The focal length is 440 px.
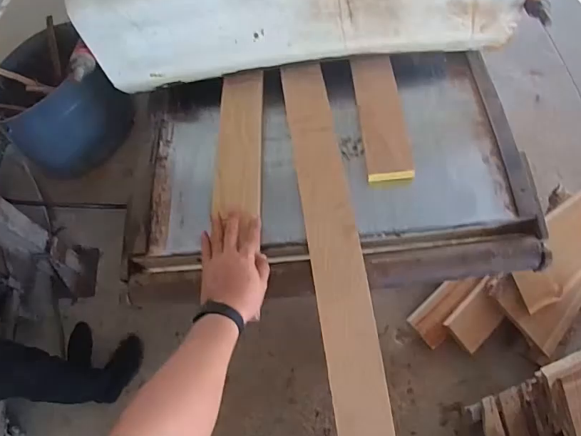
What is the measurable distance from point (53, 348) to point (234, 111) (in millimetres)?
1308

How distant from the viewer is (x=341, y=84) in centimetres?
78.1

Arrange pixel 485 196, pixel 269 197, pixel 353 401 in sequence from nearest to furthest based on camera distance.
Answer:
pixel 353 401 < pixel 485 196 < pixel 269 197

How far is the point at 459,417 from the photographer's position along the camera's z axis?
4.088 ft

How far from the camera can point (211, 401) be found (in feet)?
1.56

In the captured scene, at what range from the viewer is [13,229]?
1267 millimetres

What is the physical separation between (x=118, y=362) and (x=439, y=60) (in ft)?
4.50

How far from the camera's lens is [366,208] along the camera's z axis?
27.20 inches

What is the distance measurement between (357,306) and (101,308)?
1.33 m

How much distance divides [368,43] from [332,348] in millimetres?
499

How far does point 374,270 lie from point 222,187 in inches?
10.89

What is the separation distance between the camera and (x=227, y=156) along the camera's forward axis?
0.74 meters

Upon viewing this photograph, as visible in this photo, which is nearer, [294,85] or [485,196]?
[485,196]

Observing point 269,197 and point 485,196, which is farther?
point 269,197

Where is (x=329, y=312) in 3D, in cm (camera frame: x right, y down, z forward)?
(5.4, 13.1, 60.1)

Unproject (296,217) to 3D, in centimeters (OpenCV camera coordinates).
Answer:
(0.9, -0.1, 70.0)

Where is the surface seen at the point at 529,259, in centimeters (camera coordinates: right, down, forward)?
(38.3, 6.7, 62.9)

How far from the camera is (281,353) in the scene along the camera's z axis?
1386mm

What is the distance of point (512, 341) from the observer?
1442 mm

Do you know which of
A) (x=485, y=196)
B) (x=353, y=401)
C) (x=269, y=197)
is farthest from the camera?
(x=269, y=197)

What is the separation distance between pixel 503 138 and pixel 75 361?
5.059 feet

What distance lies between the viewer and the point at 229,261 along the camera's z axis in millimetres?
611
